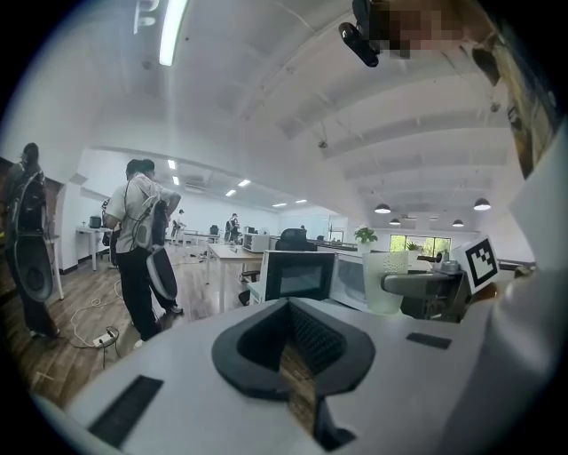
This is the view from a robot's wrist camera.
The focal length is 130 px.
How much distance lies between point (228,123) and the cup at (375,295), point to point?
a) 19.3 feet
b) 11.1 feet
b
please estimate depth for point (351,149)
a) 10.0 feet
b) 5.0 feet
a
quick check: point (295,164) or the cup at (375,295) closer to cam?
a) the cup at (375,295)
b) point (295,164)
a
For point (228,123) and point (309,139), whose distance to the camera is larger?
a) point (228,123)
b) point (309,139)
b
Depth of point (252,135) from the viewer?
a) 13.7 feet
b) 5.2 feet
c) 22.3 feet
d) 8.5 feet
d
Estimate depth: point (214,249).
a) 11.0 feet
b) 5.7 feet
b
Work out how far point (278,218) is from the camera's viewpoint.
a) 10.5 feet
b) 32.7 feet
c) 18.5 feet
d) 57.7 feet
c
